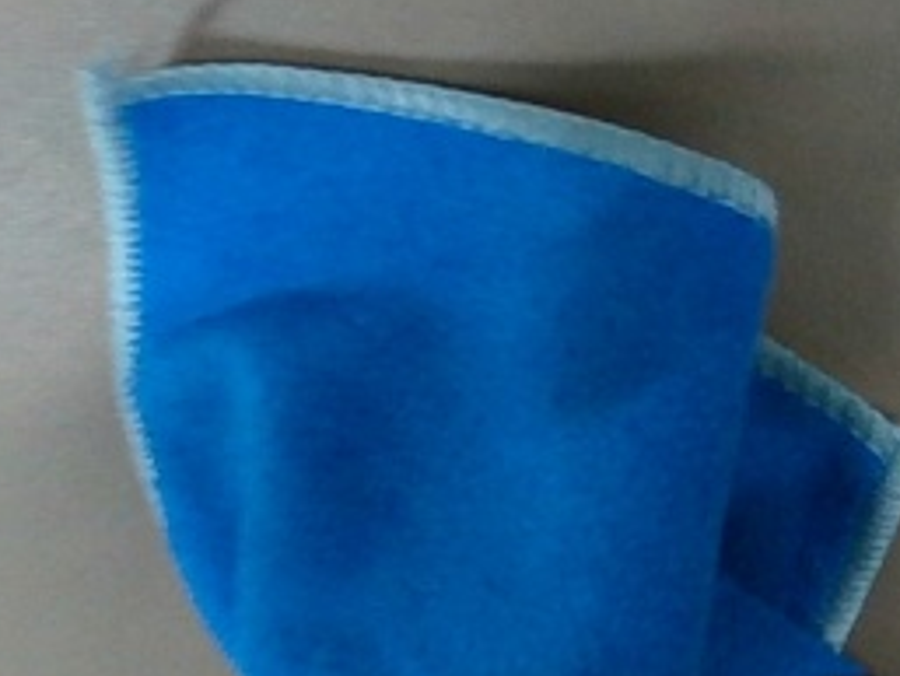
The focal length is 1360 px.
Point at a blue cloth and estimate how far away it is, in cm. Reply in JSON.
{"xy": [530, 537], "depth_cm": 19.8}
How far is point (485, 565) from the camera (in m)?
0.200
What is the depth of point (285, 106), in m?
0.222
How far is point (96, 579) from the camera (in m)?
0.272
